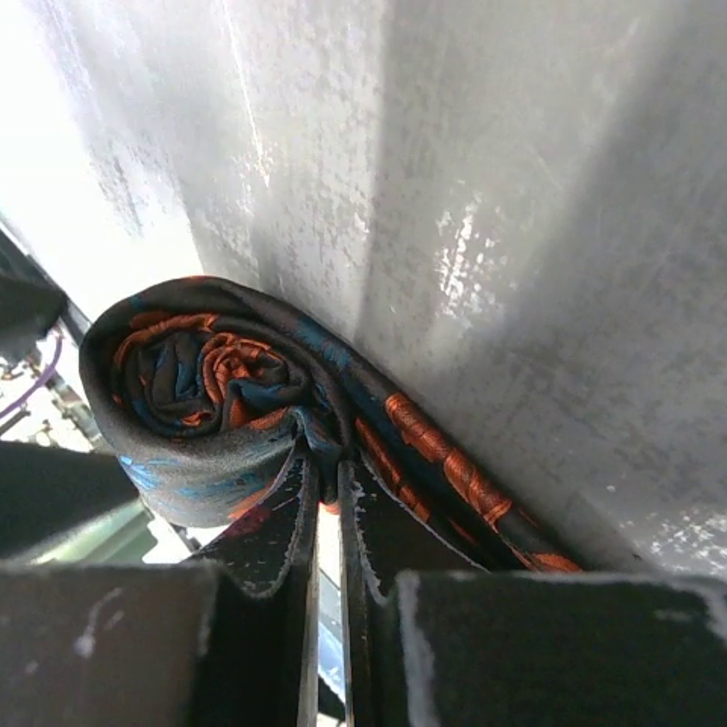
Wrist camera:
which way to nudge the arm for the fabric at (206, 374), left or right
Left, that's it.
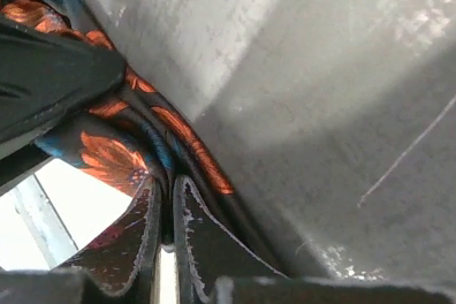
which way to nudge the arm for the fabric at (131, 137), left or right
Left, that's it.
